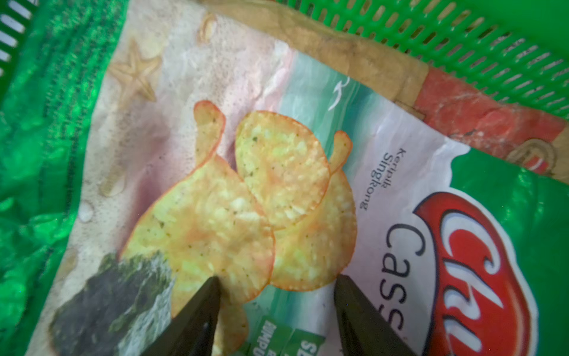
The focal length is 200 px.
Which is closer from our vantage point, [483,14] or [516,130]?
[483,14]

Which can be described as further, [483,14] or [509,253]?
[509,253]

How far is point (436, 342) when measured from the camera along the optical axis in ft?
0.315

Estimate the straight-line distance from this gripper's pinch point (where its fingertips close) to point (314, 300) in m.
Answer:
0.017

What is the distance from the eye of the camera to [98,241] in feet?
0.296

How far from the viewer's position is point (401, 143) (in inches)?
3.97

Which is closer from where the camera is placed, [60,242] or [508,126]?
[60,242]

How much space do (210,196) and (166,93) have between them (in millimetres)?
48

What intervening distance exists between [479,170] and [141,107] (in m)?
0.173

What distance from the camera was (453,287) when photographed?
0.329ft

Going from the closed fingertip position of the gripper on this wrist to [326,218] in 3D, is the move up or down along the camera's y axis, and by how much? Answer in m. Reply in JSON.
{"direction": "up", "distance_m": 0.031}

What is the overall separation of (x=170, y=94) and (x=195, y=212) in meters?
0.051

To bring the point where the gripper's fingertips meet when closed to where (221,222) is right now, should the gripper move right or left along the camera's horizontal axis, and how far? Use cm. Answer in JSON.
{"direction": "left", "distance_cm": 2.7}

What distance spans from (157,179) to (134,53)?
2.10 inches

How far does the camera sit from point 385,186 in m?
0.102

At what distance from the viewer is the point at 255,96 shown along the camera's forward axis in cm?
9.2

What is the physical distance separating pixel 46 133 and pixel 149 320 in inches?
3.43

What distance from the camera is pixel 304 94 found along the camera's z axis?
0.305 ft

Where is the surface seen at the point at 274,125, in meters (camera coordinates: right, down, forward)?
(-0.002, -0.020, 0.090)

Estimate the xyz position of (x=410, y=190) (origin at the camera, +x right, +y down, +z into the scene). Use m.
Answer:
(0.069, 0.008, 0.106)

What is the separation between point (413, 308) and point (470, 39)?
0.122 metres

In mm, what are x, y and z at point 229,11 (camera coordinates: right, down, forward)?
(-23, -72, 94)

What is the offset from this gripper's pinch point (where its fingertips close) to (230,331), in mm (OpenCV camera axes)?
(-23, 17, -3)

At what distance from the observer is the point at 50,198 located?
0.085 m

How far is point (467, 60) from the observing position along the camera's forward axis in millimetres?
99
